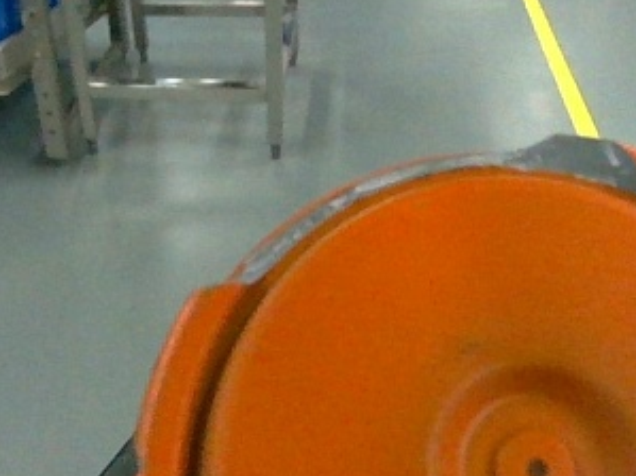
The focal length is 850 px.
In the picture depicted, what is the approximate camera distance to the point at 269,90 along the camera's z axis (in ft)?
6.673

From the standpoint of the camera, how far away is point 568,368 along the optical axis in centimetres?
7.9

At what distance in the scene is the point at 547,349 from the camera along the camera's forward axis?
79mm

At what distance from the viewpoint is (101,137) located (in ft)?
7.340

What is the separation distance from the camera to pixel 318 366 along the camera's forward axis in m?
0.080

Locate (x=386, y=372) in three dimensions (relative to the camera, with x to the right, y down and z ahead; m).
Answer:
(0.006, 0.012, 0.081)

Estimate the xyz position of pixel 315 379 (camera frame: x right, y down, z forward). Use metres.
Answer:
(0.000, 0.013, 0.080)

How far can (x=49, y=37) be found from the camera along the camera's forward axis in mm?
1919

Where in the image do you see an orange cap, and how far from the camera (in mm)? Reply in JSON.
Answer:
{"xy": [558, 430], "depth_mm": 79}

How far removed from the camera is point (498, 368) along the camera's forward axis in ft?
0.264

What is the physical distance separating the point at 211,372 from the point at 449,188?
0.028 m

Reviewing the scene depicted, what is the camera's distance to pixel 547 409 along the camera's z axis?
8.0 centimetres
